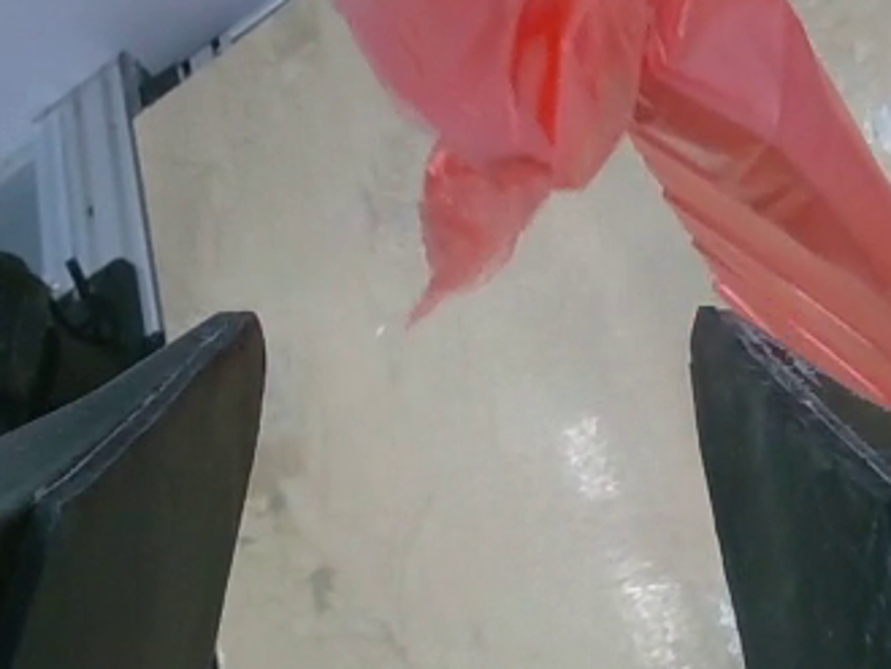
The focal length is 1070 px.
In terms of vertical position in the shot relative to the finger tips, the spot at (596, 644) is further down.
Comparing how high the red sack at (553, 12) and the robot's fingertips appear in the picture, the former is higher.
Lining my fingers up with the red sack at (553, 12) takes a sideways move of 1.3 centimetres right.
